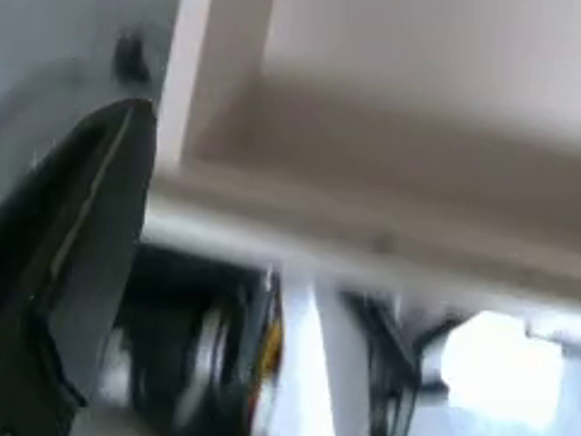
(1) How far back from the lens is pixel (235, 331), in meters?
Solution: 0.867 meters
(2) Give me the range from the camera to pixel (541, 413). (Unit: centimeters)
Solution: 100.0 centimeters
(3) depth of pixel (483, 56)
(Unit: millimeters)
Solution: 584 millimeters
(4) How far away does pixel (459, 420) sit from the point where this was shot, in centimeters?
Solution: 102.7 centimeters
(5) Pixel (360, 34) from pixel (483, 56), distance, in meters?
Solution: 0.096 meters
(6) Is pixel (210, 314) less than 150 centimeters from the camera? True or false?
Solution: True
